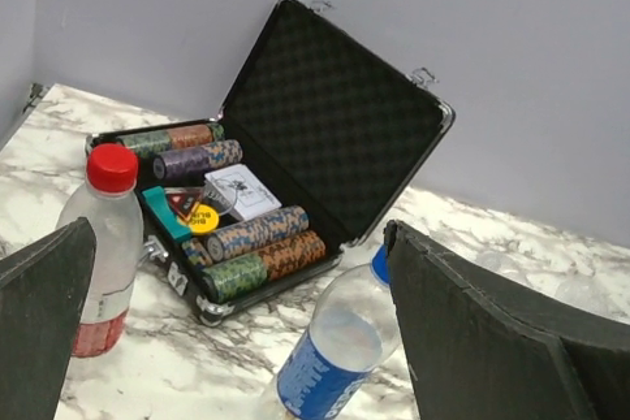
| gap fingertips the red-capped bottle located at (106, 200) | 203mm |
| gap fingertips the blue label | 276mm |
